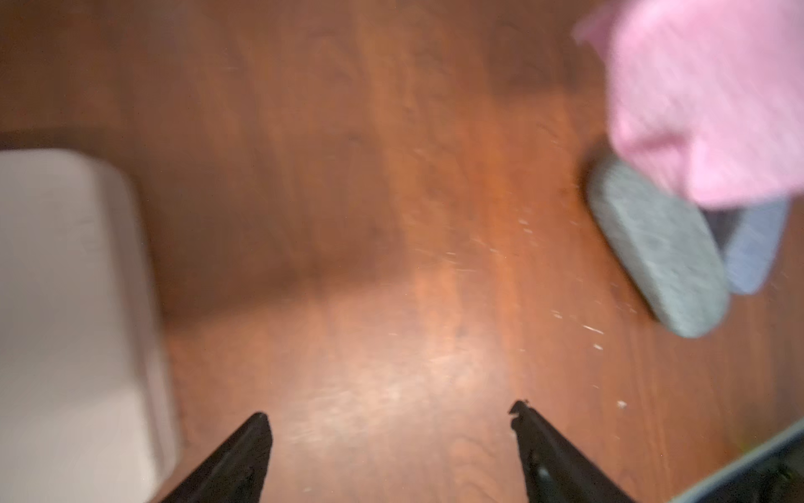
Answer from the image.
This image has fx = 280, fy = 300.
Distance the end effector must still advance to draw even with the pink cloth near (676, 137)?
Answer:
4.3 centimetres
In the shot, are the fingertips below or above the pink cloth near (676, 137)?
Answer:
Below
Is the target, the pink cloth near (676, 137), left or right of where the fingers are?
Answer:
Right
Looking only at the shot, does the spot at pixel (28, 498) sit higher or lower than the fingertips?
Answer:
Lower
